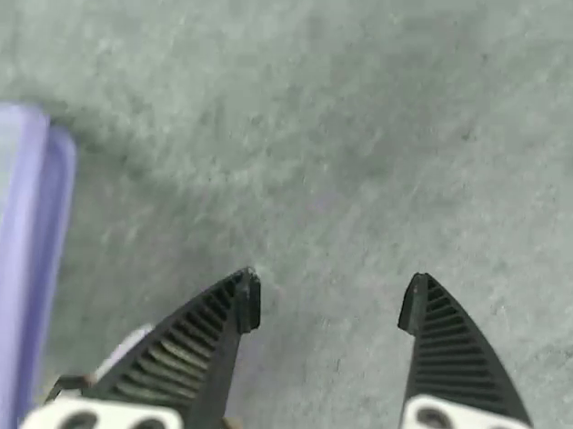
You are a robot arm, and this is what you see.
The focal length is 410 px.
### camera to the spot at pixel x=530, y=36 distance pls
(in centimeters)
approximately 23.0 cm

### Given the spot at pixel x=360, y=345 and the spot at pixel x=181, y=48, return the one closer to the camera.
the spot at pixel x=181, y=48

### Length of the straight line joining the spot at pixel x=518, y=70 and the spot at pixel x=417, y=304? (in centimeters)
approximately 18.5 cm

### In this image, is the spot at pixel x=376, y=199 over 30 cm away from the camera?
nope

### So how much further back is the spot at pixel x=518, y=70 than the spot at pixel x=417, y=304, then? (in centimeters)
approximately 11.6 cm

### Straight-line distance, the spot at pixel x=376, y=199 to the spot at pixel x=530, y=36? (in centimeters)
approximately 12.8 cm

### If you stretched a string from the spot at pixel x=181, y=48 straight to the spot at pixel x=386, y=396, how long would it be? (in centimeters)
approximately 22.3 cm

